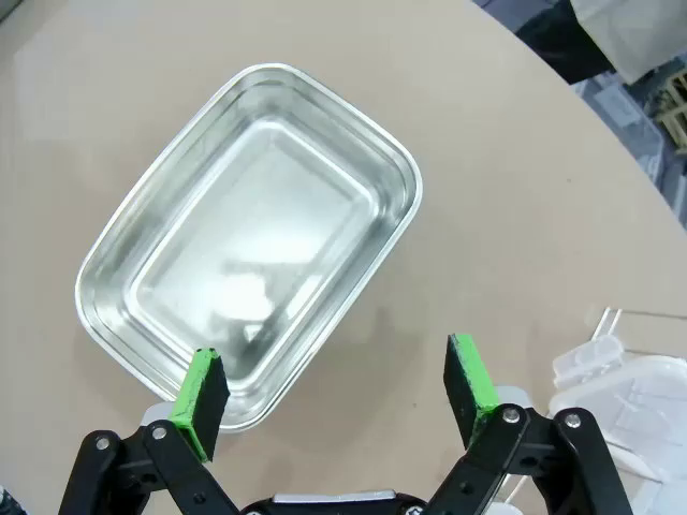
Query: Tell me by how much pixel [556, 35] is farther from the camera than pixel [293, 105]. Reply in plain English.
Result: Taking pixel [293, 105] as the reference, pixel [556, 35] is farther away by 282 mm.
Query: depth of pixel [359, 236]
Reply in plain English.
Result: Judging by eye, pixel [359, 236] is 255 mm from the camera.
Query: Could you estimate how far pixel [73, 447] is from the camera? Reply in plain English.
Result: The scene depth at pixel [73, 447] is 210 mm.
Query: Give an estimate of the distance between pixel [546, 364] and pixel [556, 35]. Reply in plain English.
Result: Measured point to point, pixel [546, 364] and pixel [556, 35] are 583 mm apart.
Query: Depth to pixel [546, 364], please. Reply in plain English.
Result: Along the camera's viewing axis, pixel [546, 364] is 270 mm out.
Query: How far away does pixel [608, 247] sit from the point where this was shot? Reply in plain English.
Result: In this image, the depth of pixel [608, 247] is roughly 295 mm.
